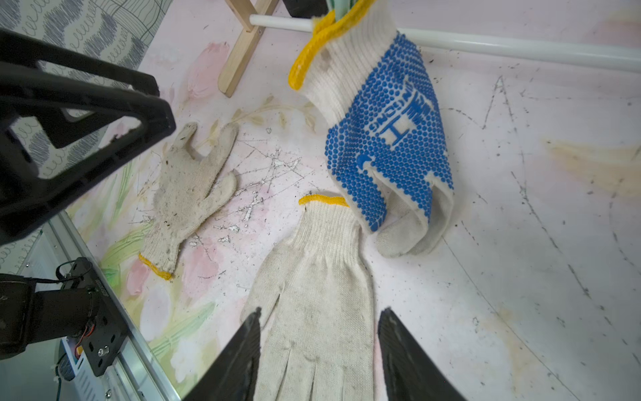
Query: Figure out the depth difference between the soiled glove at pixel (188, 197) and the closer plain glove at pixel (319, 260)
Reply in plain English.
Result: About 9.5 cm.
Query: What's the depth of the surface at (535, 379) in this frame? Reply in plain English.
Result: Around 15.5 cm.
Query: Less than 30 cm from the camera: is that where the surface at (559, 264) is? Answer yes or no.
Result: Yes.
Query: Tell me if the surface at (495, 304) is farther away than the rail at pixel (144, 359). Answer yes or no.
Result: No.
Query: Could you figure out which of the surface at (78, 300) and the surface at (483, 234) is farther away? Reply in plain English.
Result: The surface at (78, 300) is more distant.
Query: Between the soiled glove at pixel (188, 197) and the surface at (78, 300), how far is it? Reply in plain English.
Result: Around 22.5 cm, point to point.
